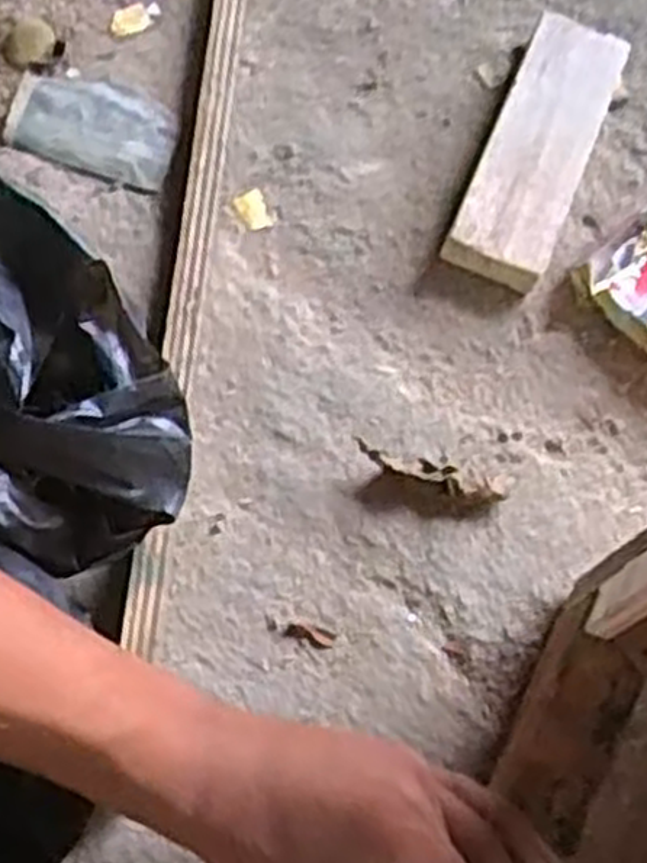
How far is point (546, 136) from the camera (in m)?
0.546
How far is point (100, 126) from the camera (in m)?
0.554
